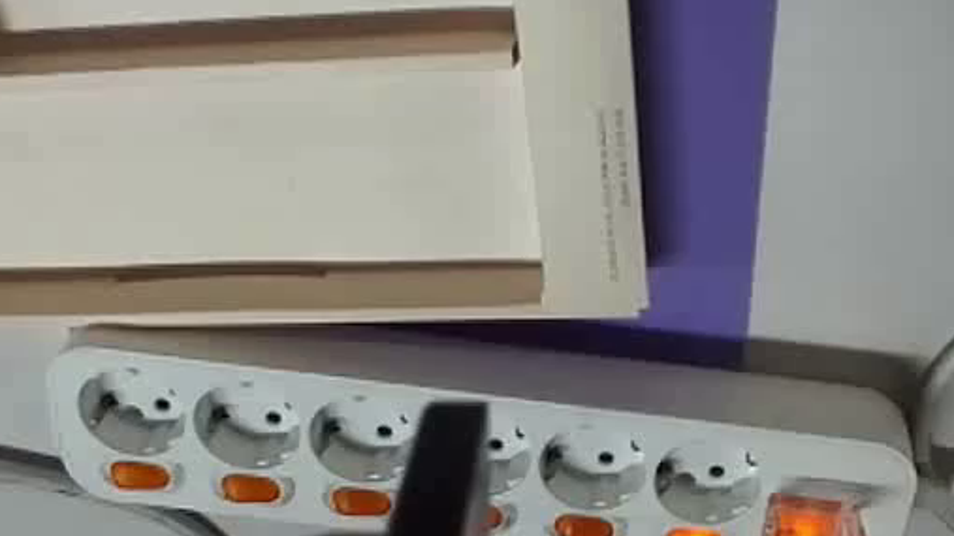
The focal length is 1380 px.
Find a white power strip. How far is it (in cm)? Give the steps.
Location: (697, 472)
Edges: (51, 407), (910, 498)
Apparent size = √((910 - 51)² + (498 - 407)²) = 864 px
Real size ≈ 31.2 cm
Depth = focal length × real size / apparent size = 1380 × 31.2 / 864 = 49.8 cm
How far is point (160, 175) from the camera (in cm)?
48.3
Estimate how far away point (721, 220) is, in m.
0.487
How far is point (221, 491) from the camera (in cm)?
51.2
